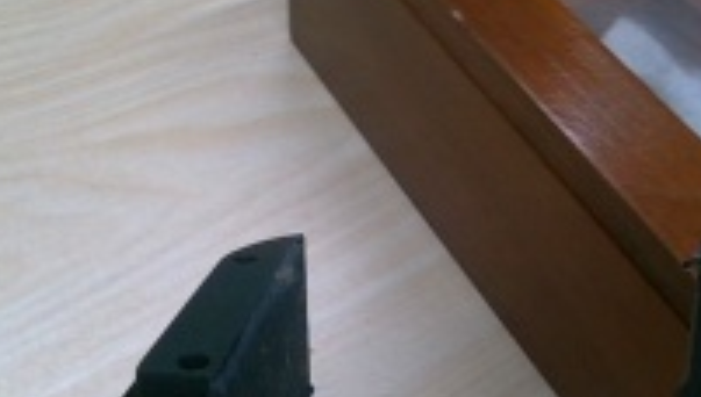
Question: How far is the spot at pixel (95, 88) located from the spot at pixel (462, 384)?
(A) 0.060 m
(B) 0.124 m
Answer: (B)

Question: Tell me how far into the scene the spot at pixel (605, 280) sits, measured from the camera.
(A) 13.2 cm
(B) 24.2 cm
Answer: (A)

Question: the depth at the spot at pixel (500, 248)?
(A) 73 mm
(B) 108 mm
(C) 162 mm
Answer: (C)

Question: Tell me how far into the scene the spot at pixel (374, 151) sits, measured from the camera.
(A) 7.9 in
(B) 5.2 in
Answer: (A)

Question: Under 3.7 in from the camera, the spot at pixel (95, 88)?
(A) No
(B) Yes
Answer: (A)

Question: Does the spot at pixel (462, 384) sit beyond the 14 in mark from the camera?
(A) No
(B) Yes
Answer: (A)

